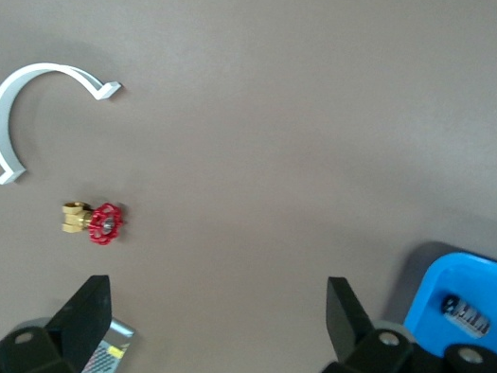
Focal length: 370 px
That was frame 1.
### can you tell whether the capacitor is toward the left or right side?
right

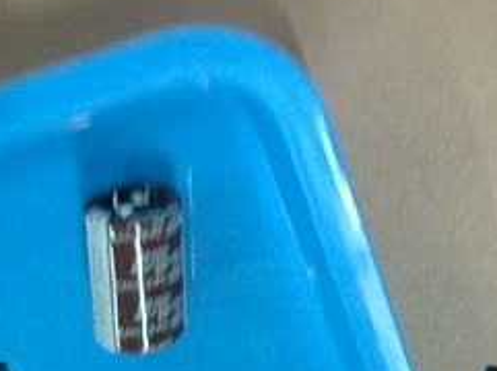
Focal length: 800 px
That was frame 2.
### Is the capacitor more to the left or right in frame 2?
left

